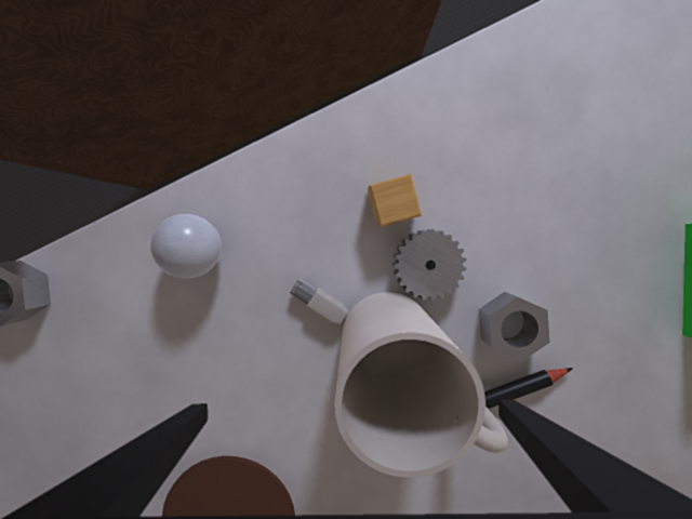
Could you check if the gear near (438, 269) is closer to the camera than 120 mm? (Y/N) N.
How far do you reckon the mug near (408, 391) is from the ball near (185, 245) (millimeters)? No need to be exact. 168 mm.
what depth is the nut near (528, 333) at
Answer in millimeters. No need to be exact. 242 mm.
